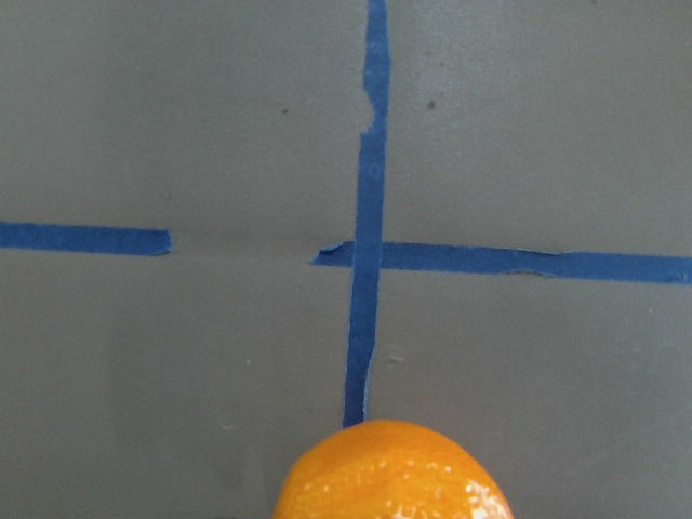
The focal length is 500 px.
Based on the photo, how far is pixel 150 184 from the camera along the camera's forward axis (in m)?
0.19

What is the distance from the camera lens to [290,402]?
0.18 metres

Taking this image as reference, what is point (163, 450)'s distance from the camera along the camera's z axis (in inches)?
7.03

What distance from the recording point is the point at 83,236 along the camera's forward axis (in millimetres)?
186

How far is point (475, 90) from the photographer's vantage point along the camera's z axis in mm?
189

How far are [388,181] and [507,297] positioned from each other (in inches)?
2.39

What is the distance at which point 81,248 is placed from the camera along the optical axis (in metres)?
0.19

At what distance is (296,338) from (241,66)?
10.6 centimetres

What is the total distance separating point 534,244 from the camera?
183 mm

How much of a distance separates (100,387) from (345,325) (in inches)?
3.61

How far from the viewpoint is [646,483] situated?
6.85 inches

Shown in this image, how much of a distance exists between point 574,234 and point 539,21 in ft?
0.27

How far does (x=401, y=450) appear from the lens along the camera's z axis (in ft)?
0.45

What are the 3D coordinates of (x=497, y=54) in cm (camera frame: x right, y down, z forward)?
(5.7, -7.7, 19.0)

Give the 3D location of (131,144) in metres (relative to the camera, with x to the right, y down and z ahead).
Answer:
(-0.082, -0.043, 0.189)

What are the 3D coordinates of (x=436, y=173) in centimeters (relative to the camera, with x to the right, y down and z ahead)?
(3.3, -3.1, 18.6)

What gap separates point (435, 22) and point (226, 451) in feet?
0.58

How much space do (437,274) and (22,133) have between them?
0.546 ft
